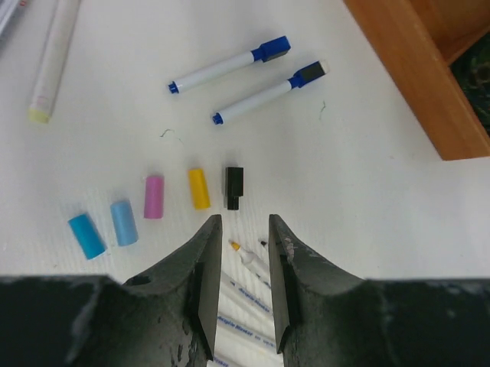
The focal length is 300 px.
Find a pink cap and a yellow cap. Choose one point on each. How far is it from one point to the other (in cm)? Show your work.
Pink cap: pixel (154, 196), depth ≈ 21.4 cm
Yellow cap: pixel (200, 194), depth ≈ 22.4 cm
Difference in the image plane ≈ 3.2 cm
Depth difference = 22.4 − 21.4 = 1.0 cm
Total distance = √(difference in the image plane² + depth difference²) = √(3.2² + 1.0²) = 3.4 cm
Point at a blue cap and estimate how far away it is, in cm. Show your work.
Position in the image: (84, 229)
Edges: (77, 216), (97, 254)
Size in pixels = √((97 − 77)² + (254 − 216)²) = 43 px
Actual size ≈ 2.9 cm
Distance = focal length × actual size ÷ size in pixels = 300 × 2.9 ÷ 43 = 20.2 cm
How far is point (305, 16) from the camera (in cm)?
26.3
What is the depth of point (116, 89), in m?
0.22
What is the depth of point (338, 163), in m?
0.27
